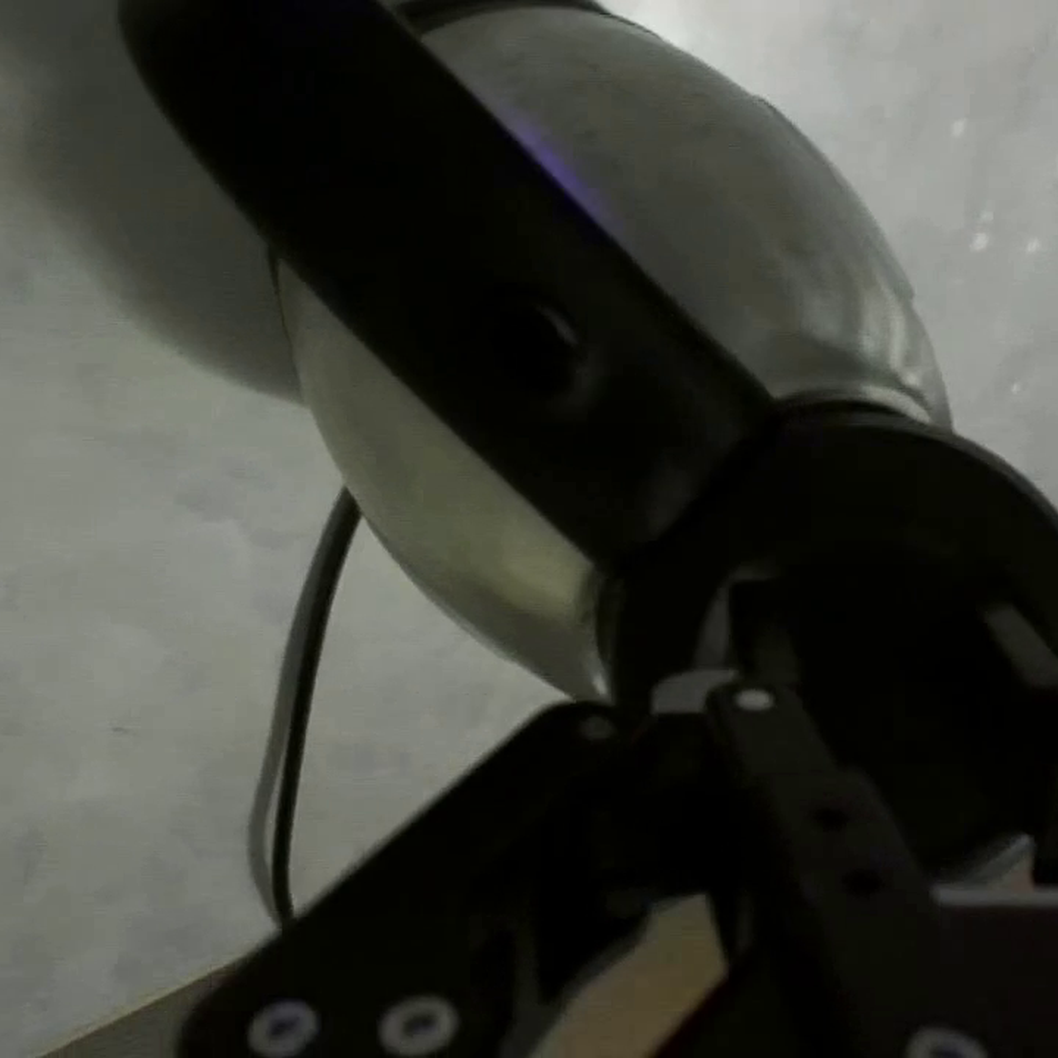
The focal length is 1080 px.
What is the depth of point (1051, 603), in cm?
16.8
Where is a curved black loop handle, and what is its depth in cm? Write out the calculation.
Position in the image: (450, 252)
Edges: (339, 318), (519, 142)
Size in the image = sqrt((519 - 339)^2 + (318 - 142)^2) = 252 px
Physical size ≈ 3.7 cm
Distance = focal length * physical size / size in the image = 1080 * 3.7 / 252 = 15.9 cm
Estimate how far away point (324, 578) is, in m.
0.434
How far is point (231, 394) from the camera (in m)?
0.384
